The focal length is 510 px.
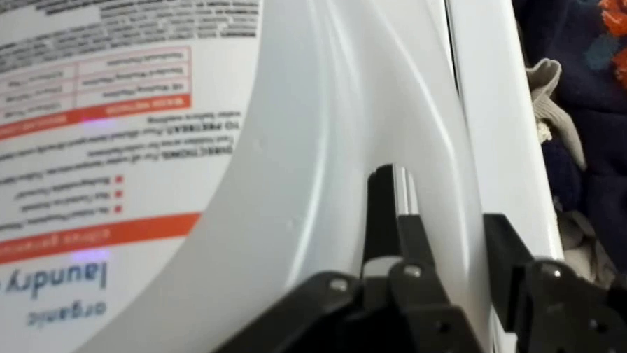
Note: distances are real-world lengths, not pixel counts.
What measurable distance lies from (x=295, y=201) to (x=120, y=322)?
0.197 ft

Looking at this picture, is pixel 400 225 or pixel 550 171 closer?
pixel 400 225

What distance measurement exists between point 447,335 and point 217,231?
0.271 feet

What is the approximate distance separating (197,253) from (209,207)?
14 millimetres

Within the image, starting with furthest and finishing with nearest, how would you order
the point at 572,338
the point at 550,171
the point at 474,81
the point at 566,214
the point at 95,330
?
the point at 566,214 → the point at 550,171 → the point at 474,81 → the point at 95,330 → the point at 572,338

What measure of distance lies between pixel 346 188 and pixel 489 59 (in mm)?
156

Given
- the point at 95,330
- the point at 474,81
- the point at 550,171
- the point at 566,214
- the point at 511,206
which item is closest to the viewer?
the point at 95,330

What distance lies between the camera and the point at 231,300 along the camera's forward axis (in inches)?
5.92

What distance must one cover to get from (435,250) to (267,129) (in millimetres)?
67

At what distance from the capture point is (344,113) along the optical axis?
0.179 m

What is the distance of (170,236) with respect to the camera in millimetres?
153

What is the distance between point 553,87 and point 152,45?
1.038 ft

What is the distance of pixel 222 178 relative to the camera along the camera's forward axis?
0.525ft

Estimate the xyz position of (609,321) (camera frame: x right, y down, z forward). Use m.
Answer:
(0.058, 0.028, 0.095)

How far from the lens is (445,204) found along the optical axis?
0.539 feet

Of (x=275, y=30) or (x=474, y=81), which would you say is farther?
(x=474, y=81)

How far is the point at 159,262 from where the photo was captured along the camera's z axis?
15.1 cm

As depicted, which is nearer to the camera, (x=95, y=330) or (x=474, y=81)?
(x=95, y=330)

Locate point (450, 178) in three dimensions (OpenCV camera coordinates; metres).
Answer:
(0.046, 0.001, 0.168)

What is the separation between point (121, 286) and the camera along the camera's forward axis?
0.149 metres

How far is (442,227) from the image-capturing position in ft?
0.532

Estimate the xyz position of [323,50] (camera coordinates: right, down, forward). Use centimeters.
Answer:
(0.4, -4.4, 18.2)

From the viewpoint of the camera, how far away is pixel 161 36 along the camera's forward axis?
0.572 ft
